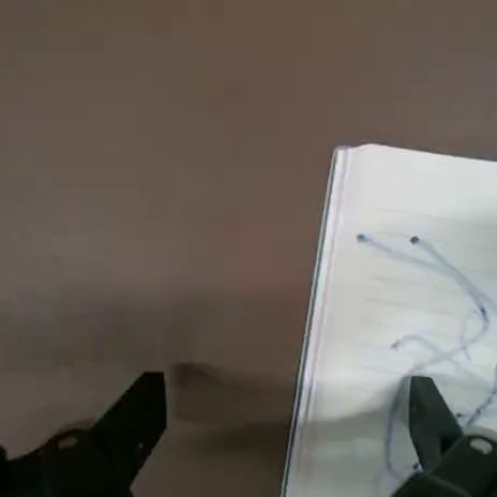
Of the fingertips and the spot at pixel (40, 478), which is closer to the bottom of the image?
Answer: The spot at pixel (40, 478).
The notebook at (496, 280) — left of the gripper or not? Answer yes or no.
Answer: No.
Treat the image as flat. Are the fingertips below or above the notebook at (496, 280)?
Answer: Below.
